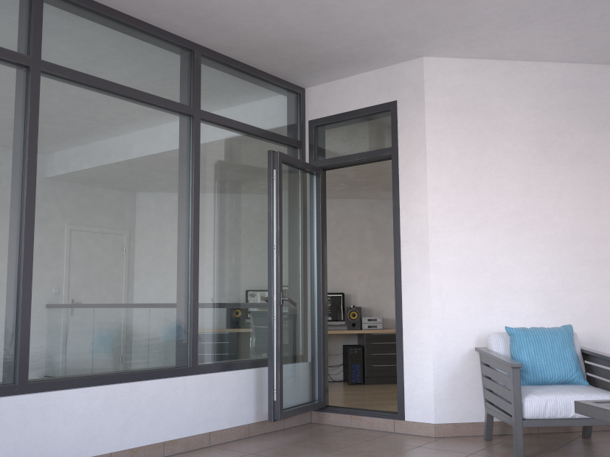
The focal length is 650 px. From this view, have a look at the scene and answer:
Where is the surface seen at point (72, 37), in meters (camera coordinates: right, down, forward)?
(-1.43, -1.18, 4.08)

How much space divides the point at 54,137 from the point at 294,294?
2144 millimetres

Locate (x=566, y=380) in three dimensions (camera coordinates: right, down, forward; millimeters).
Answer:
(1766, 1030, 4365)

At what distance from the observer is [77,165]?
403 centimetres

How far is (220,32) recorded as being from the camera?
4655mm

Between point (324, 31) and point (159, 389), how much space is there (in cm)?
270

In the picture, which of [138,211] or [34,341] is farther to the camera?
[138,211]

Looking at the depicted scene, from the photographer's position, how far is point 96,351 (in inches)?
158

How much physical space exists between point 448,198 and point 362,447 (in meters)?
1.94

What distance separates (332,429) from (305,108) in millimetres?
2741

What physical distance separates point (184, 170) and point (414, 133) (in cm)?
179

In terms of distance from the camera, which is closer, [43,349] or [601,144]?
[43,349]

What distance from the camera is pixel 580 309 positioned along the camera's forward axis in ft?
16.4

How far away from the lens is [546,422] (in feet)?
13.1

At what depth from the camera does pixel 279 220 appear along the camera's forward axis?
493cm

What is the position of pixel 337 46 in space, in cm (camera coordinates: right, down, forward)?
(24, -136, 491)

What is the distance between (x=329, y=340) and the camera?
9.58m

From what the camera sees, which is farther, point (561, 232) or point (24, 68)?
point (561, 232)

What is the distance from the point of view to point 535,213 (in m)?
5.04

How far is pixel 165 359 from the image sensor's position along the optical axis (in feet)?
14.5

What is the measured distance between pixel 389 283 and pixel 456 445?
5.36 meters

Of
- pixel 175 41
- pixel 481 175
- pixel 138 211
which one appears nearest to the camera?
pixel 138 211

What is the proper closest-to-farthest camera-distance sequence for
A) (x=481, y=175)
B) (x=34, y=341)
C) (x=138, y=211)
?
(x=34, y=341) → (x=138, y=211) → (x=481, y=175)
